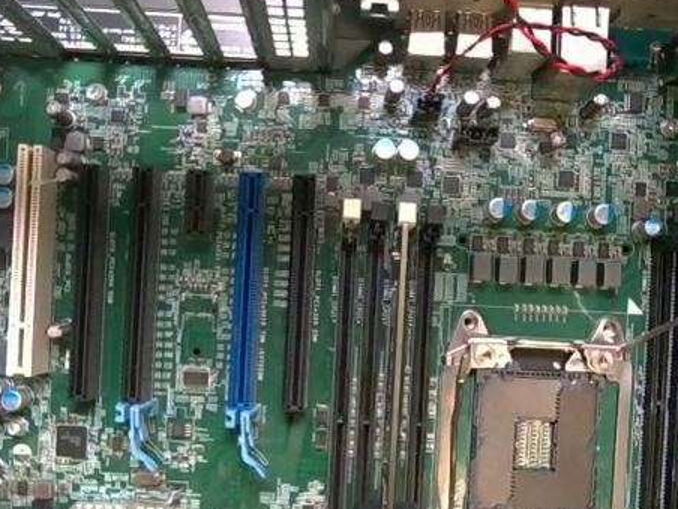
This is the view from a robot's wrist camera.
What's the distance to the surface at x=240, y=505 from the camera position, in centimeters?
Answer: 22.6 centimeters
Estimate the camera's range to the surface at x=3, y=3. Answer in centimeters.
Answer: 19.7 centimeters
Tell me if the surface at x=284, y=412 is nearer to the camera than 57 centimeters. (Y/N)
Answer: Y
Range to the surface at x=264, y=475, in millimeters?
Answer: 209 millimeters
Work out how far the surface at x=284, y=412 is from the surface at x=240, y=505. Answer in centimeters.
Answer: 4.1 centimeters
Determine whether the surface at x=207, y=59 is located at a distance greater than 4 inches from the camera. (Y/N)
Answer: Y
